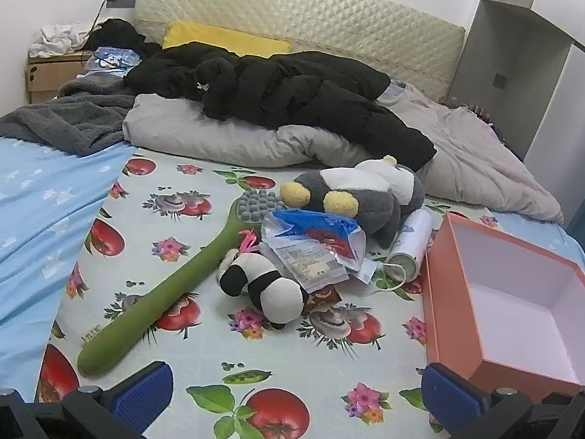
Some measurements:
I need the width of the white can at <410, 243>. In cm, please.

5.7 cm

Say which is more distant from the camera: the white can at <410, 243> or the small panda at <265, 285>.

The white can

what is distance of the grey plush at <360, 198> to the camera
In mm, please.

614 mm

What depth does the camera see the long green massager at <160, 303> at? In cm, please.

45.7 cm

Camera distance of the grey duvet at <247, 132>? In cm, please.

85.4 cm

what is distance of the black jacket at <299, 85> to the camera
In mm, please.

853 mm

